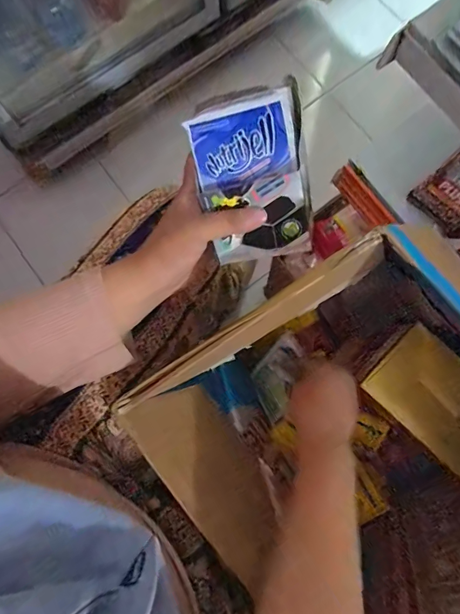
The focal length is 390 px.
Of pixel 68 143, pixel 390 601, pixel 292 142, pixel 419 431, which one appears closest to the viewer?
pixel 292 142

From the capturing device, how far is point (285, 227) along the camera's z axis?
0.31 meters

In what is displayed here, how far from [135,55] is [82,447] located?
87.1 centimetres

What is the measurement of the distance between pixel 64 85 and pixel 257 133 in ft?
2.56

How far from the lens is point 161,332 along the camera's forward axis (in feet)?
1.34

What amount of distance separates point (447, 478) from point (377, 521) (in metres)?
0.11

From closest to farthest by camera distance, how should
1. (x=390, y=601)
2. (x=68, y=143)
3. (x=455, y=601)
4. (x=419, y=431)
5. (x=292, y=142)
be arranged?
1. (x=292, y=142)
2. (x=455, y=601)
3. (x=390, y=601)
4. (x=419, y=431)
5. (x=68, y=143)

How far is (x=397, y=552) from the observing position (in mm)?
439

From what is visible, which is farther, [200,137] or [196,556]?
[196,556]

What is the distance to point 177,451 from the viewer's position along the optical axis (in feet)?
1.25

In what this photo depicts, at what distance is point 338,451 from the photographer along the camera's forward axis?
36.0 cm

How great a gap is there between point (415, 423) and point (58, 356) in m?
0.40

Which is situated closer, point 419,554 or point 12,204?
point 419,554

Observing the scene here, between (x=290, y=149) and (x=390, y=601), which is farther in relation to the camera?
(x=390, y=601)

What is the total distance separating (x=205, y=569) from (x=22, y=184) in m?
0.98

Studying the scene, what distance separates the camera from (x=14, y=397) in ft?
1.07

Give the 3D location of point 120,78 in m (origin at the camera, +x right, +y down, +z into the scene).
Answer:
(-0.245, -0.509, 0.901)

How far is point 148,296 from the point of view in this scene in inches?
13.57

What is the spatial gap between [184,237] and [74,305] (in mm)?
108

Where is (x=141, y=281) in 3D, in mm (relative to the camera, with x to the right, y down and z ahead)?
(-76, -21, 333)

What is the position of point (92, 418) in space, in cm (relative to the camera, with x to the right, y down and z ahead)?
(-13.2, 10.7, 36.6)

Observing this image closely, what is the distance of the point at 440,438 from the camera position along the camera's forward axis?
43.9 cm

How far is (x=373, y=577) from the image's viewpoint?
1.399 ft
